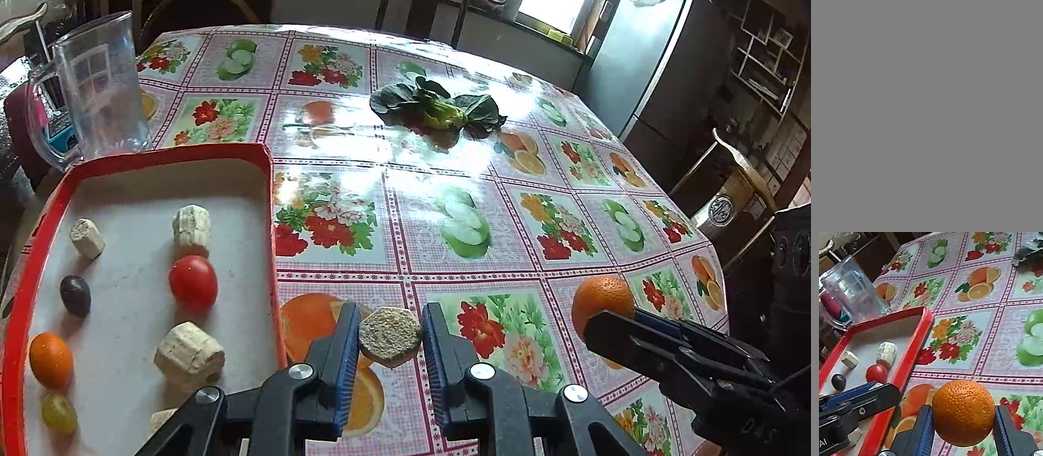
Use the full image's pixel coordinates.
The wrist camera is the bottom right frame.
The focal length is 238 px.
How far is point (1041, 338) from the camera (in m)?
0.253
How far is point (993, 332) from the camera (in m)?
0.293
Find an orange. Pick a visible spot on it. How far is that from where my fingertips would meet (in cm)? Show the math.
Where the fingertips would meet: at (963, 416), depth ~ 12.9 cm
Orange: at (964, 412), depth ~ 10.9 cm
Ahead = object depth - fingertip depth = 10.9 - 12.9 = -2.0 cm
Right of the fingertips ~ 0.0 cm
Down from the fingertips ~ -0.7 cm
Total distance = sqrt(ahead**2 + right**2 + down**2) = sqrt((-2.0)**2 + 0.0**2 + (-0.7)**2) = 2.1 cm
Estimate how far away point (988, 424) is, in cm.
11.2
